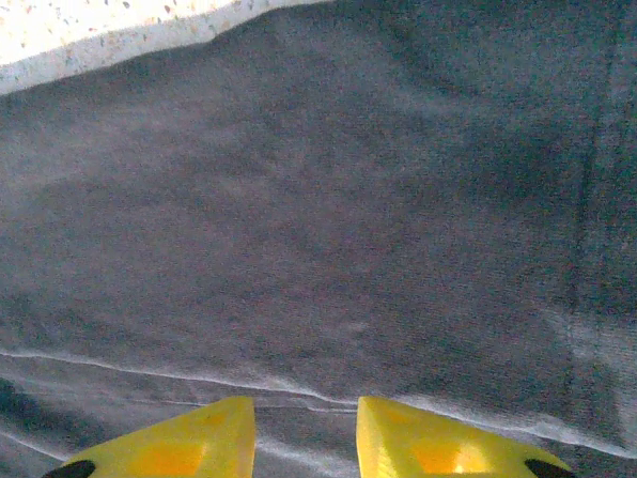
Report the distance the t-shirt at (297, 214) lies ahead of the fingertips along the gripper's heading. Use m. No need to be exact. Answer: 0.07
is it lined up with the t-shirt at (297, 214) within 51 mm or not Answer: Yes.
